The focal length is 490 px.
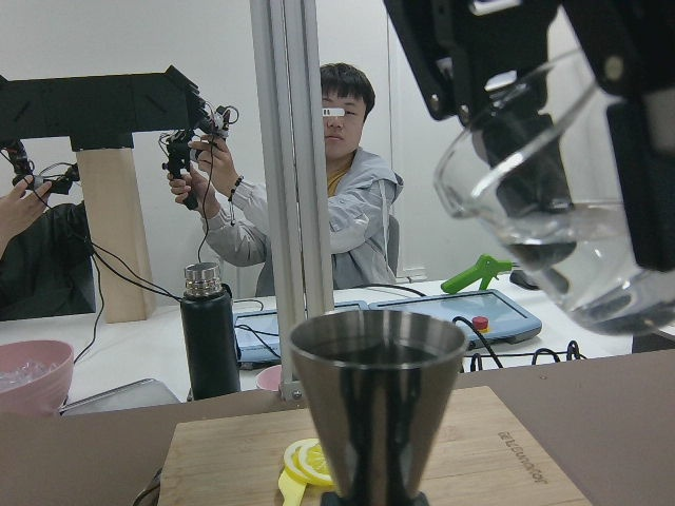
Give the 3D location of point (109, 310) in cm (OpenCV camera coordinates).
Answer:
(-52.8, 12.6, 113.1)

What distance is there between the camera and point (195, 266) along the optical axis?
702 millimetres

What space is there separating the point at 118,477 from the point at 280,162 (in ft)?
1.082

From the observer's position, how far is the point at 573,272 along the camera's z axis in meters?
0.161

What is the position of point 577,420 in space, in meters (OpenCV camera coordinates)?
(0.237, 0.163, 0.486)

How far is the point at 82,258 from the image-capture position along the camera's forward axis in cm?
155.8

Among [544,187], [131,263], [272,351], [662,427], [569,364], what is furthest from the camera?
[131,263]

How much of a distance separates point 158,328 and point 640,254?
1.087 metres

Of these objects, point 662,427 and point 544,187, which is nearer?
point 544,187

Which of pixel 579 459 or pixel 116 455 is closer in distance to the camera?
pixel 579 459

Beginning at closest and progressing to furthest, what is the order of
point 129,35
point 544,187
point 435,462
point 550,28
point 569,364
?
point 544,187
point 550,28
point 435,462
point 569,364
point 129,35

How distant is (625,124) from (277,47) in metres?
0.402

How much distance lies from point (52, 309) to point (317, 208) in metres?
1.194

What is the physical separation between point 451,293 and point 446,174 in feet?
3.056

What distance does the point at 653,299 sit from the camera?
0.149 meters

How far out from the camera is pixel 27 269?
4.518 feet

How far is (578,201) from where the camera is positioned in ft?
0.477

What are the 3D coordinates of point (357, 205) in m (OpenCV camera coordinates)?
(0.049, -0.131, 1.264)

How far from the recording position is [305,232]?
510 mm

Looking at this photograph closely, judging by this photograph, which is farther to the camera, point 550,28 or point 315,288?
point 315,288

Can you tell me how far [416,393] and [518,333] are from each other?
2.712 ft

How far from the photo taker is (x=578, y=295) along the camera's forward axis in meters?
0.166

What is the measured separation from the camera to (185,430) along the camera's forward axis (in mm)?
482
